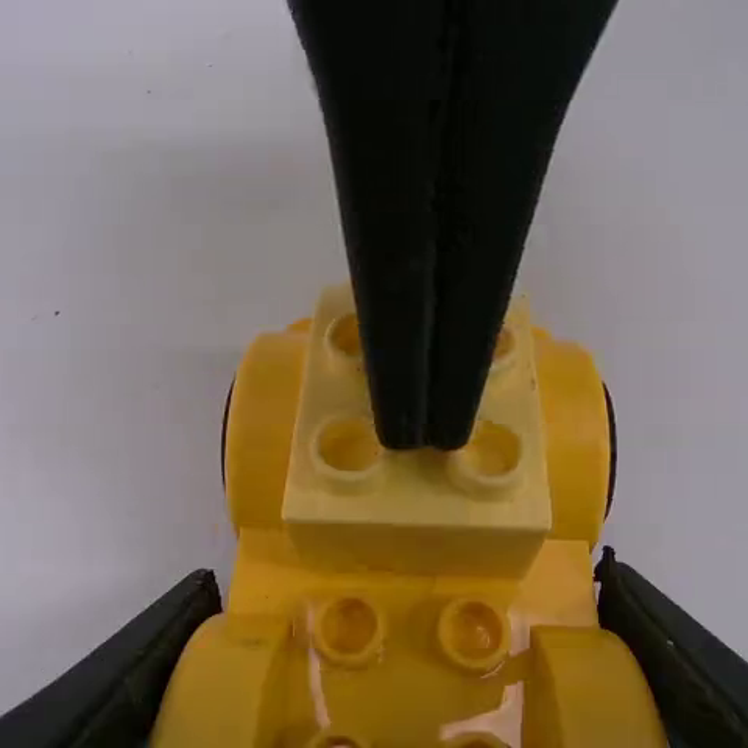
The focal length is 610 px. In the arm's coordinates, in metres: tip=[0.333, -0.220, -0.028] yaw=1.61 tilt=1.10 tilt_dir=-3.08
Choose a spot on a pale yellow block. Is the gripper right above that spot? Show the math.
Pale yellow block: pixel (418, 502)
Where the gripper would land: (409, 600)
Error right in the image ≈ 0.002 m
Error up in the image ≈ 0.003 m
Image right, in the arm's axes = (cos(yaw), sin(yaw)) = (cos(1.61), sin(1.61)) = (-0.039, 0.999)
Image up, in the arm's axes = (-sin(yaw), cos(yaw)) = (-0.999, -0.039)
Move = error right * image right + error up * image up = 0.002 * (-0.039, 0.999) + 0.003 * (-0.999, -0.039) = (-0.003, 0.002) m
New position = tip + move = (0.333, -0.220) + (-0.003, 0.002) = (0.330, -0.218) m
Distance to move = sqrt((-0.003)^2 + 0.002^2) = 0.004 m
Lined up (within 0.02 m)? 0.004 < 0.02, so yes
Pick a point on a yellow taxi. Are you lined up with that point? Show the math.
Yellow taxi: pixel (415, 603)
Where the gripper would land: (409, 600)
Error right in the image ≈ 0.002 m
Error up in the image ≈ -0.005 m
Image right, in the arm's axes = (cos(yaw), sin(yaw)) = (cos(1.61), sin(1.61)) = (-0.039, 0.999)
Image up, in the arm's axes = (-sin(yaw), cos(yaw)) = (-0.999, -0.039)
Move = error right * image right + error up * image up = 0.002 * (-0.039, 0.999) + (-0.005) * (-0.999, -0.039) = (0.005, 0.002) m
New position = tip + move = (0.333, -0.220) + (0.005, 0.002) = (0.338, -0.218) m
Distance to move = sqrt(0.005^2 + 0.002^2) = 0.005 m
Lined up (within 0.02 m)? 0.005 < 0.02, so yes
